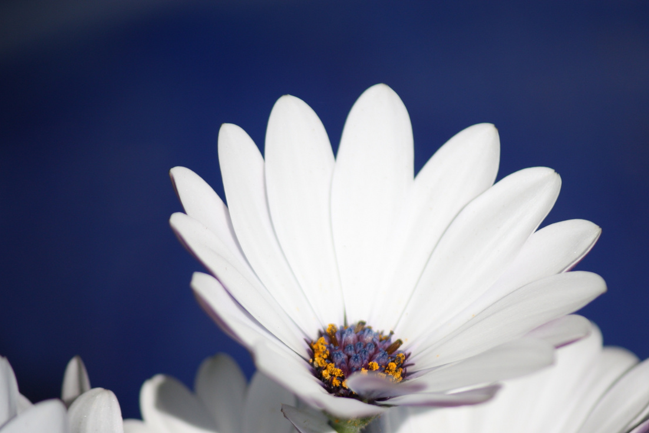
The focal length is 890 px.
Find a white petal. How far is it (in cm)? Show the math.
Location: (368, 193)
Edges: (353, 321), (382, 84)
Size in pixels = √((382 − 353)² + (321 − 84)²) = 239 px
Real size ≈ 3.2 cm
Depth = focal length × real size / size in pixels = 890 × 3.2 / 239 = 11.9 cm
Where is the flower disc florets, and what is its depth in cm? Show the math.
Location: (355, 356)
Edges: (310, 358), (406, 354)
Size in pixels = √((406 − 310)² + (358 − 354)²) = 96 px
Real size ≈ 1.3 cm
Depth = focal length × real size / size in pixels = 890 × 1.3 / 96 = 12.1 cm
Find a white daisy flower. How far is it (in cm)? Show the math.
Location: (382, 260)
Edges: (172, 217), (592, 298)
Size in pixels = √((592 − 172)² + (298 − 217)²) = 428 px
Real size ≈ 5.5 cm
Depth = focal length × real size / size in pixels = 890 × 5.5 / 428 = 11.4 cm
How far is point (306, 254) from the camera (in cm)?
12.1
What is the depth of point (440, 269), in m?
0.12
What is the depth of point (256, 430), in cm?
14.4
